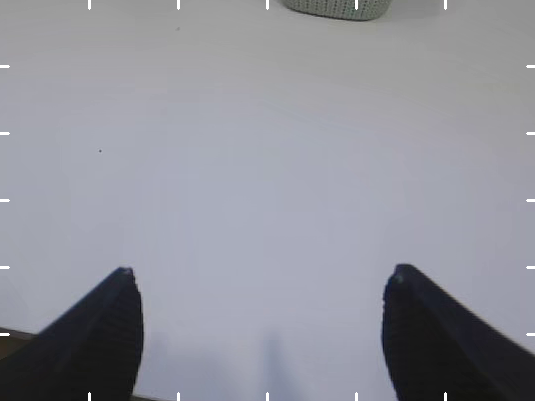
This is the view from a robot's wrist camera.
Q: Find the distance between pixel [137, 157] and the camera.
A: about 16.4 inches
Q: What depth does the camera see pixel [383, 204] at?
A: about 15.7 inches
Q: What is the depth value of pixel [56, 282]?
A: about 13.7 inches
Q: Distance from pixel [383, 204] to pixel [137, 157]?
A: about 8.3 inches
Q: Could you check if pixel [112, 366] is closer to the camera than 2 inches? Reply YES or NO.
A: NO
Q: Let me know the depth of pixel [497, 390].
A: about 2.8 inches
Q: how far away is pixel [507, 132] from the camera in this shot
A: about 17.7 inches
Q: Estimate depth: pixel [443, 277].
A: about 14.3 inches
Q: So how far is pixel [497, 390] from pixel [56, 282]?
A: about 13.1 inches
